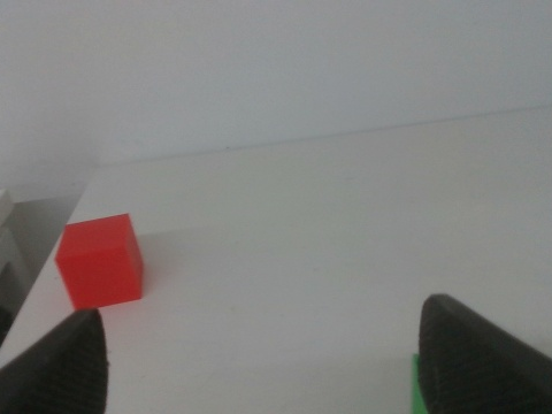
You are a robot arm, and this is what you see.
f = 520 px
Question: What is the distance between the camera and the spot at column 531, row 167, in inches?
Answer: 21.0

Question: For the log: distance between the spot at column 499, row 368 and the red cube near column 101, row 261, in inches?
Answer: 13.8

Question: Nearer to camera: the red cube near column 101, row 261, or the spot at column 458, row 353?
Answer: spot at column 458, row 353

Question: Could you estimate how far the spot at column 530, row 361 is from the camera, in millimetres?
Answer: 87

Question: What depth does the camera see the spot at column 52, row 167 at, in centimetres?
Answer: 66.6

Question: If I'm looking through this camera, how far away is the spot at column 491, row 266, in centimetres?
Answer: 40.9

